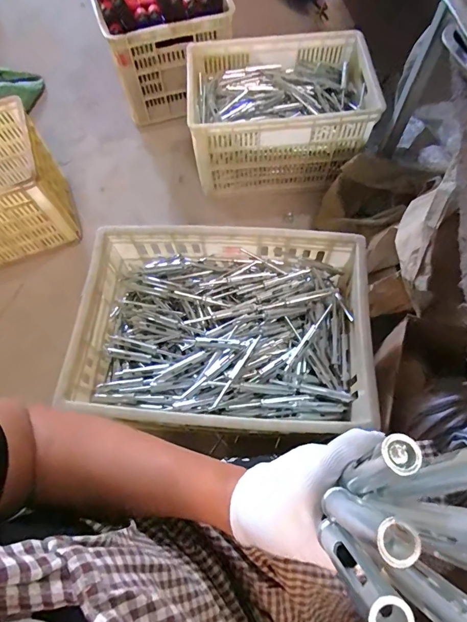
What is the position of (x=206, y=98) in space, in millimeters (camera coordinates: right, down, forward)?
(-72, -571, 989)

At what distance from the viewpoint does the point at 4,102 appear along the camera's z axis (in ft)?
3.068

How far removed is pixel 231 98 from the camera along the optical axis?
0.964 meters

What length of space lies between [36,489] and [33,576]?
15.6 cm

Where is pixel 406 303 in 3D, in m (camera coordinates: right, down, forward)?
(0.369, -0.016, 0.782)

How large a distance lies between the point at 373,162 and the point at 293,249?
38.4 centimetres

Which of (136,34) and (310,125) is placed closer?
(310,125)

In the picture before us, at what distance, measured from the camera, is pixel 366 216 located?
3.240ft

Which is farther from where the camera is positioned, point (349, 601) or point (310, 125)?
point (310, 125)

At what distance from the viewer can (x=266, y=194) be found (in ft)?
3.631

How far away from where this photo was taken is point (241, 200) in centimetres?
112.8

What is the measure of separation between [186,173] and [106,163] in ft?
0.827

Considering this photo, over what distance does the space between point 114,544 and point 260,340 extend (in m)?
0.512

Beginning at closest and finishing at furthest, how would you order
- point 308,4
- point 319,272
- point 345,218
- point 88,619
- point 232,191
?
point 88,619 → point 319,272 → point 345,218 → point 232,191 → point 308,4

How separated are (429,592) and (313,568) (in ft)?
0.662

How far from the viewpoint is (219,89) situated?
1015 mm

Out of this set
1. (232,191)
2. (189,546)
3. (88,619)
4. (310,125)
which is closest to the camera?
(88,619)

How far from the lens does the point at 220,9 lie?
1020 millimetres

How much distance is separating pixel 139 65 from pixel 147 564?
3.946ft

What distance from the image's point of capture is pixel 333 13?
1354 mm

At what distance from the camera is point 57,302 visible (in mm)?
1055

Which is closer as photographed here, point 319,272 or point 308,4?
point 319,272

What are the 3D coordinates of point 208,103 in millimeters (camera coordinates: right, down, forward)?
(-66, -554, 982)
